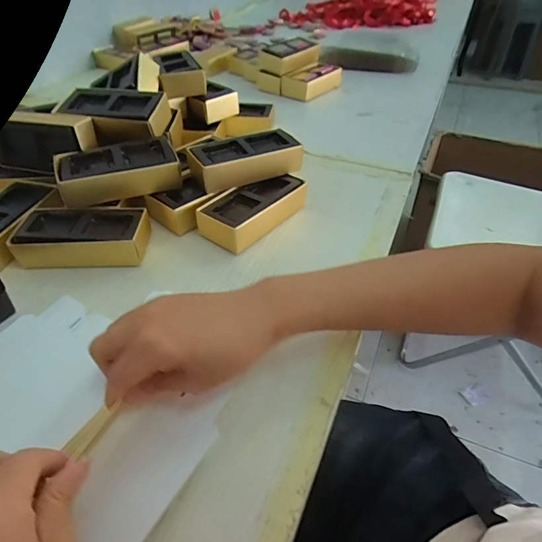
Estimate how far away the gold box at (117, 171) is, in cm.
41.0
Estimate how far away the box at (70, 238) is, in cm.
38.3
